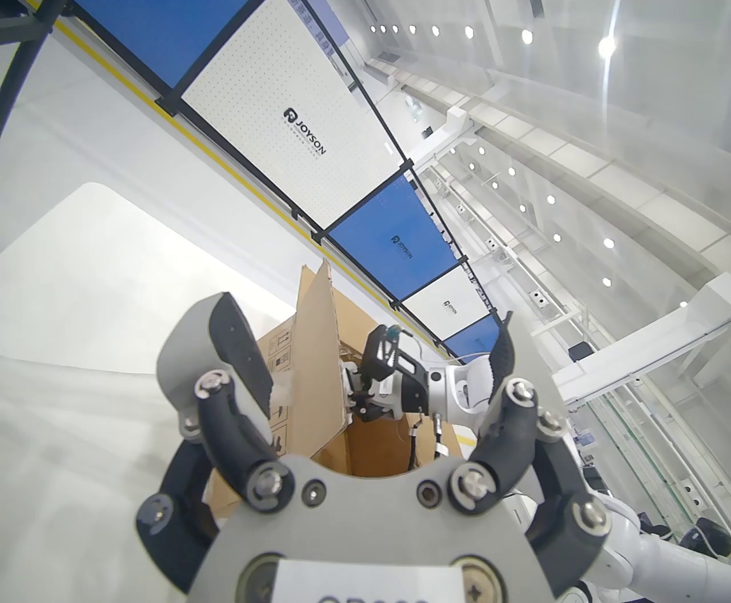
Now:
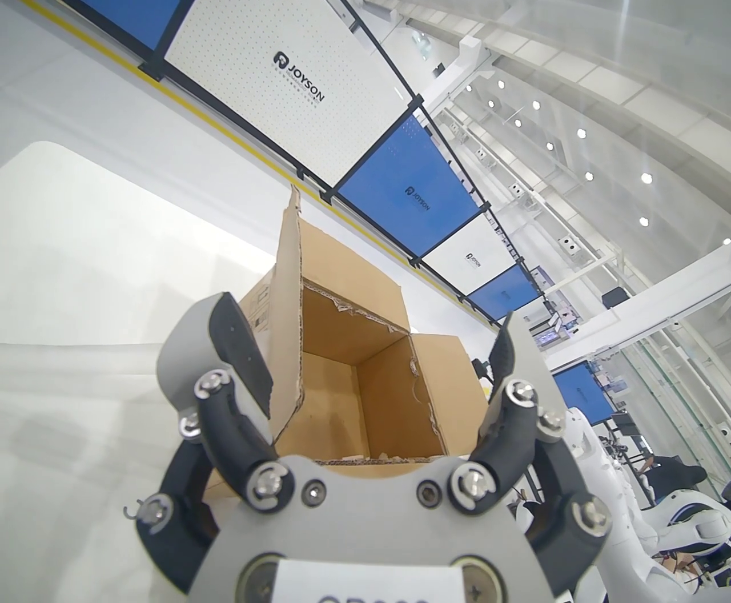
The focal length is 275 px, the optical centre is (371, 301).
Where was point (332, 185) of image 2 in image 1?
[324, 227]
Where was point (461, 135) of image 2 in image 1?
[444, 191]
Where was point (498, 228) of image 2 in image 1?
[473, 278]
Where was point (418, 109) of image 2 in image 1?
[408, 171]
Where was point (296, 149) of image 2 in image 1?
[294, 192]
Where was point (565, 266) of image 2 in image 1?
[535, 318]
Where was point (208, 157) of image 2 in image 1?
[211, 191]
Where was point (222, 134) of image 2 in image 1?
[226, 171]
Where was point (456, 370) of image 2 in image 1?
hidden
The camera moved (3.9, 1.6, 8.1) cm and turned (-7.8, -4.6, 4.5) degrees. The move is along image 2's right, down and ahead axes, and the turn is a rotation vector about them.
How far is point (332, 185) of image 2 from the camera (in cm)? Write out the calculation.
Same point in image 1: (324, 227)
Lens distortion: small
With the camera's turn undone = (324, 227) rotated by (7.8, 4.6, -4.5) degrees = (337, 189)
Parallax in x = 337 − 332 = 5 px, too small to triangulate
Depth ≈ 252.4 cm
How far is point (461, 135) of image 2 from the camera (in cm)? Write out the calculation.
Same point in image 1: (444, 191)
Lens distortion: small
With the camera's turn undone = (444, 191) rotated by (7.8, 4.6, -4.5) degrees = (463, 134)
Parallax in x = 463 − 461 = 2 px, too small to triangulate
Depth ≈ 683.1 cm
